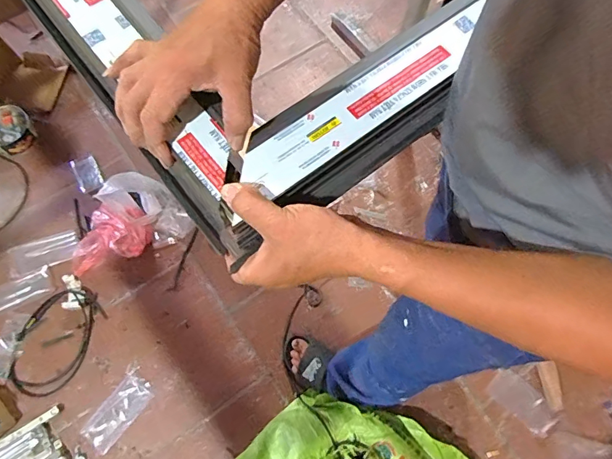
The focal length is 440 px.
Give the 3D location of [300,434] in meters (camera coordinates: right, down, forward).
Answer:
(-0.014, 0.483, 1.034)

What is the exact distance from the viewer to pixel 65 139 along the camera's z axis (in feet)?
4.48

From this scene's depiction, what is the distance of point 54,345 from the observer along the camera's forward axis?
1.17 meters

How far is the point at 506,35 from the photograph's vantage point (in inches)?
11.00

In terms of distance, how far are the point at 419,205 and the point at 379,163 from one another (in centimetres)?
95.5

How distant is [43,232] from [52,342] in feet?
1.04

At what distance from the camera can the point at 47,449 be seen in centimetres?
107.8

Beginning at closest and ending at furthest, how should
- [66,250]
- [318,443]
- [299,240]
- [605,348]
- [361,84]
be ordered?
[605,348]
[299,240]
[361,84]
[318,443]
[66,250]

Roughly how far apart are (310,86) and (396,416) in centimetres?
105.7

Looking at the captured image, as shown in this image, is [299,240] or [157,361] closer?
[299,240]

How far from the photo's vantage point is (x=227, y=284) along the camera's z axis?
4.036 feet

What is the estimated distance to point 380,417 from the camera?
1045 mm

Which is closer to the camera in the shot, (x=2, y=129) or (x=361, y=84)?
(x=361, y=84)

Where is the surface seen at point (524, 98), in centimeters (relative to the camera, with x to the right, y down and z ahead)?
(14.1, -8.5, 28.6)

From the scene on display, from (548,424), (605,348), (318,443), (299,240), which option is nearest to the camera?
(605,348)

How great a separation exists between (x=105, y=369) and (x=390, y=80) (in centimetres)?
108.5

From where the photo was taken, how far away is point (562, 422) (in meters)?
1.14

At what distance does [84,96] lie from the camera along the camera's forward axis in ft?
4.65

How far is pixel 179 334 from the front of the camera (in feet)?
3.92

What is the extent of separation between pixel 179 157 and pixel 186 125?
1.25 inches

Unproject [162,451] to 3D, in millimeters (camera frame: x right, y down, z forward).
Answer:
(-365, 565, 1110)

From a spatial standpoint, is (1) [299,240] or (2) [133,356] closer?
(1) [299,240]

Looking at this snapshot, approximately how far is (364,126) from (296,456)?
85.9 centimetres
